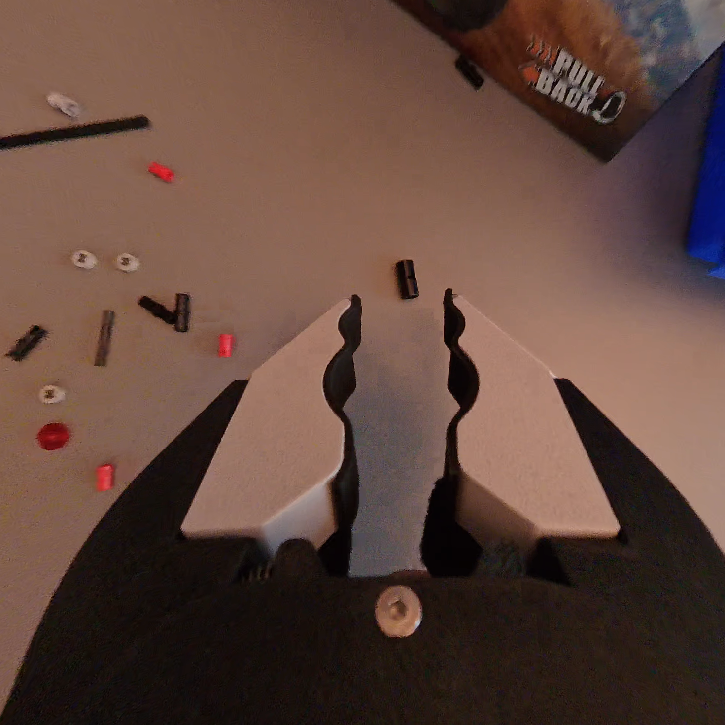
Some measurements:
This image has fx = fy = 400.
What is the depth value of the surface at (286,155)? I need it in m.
About 0.182 m.

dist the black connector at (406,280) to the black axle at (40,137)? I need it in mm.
approx 176 mm

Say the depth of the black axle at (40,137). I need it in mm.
About 188 mm from the camera.

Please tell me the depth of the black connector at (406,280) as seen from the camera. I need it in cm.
16.8 cm, roughly.

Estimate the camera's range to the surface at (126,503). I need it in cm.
Close to 7.2 cm.

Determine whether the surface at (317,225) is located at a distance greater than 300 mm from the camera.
no

